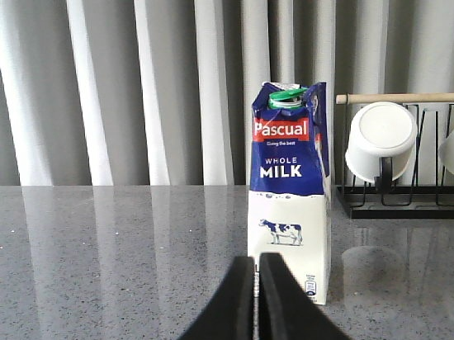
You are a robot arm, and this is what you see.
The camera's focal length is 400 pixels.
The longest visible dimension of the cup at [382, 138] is 11.6 centimeters.
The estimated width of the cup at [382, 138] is 8.3 centimeters.
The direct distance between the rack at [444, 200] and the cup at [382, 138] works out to 19.7 centimeters.
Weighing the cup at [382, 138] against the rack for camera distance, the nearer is the cup.
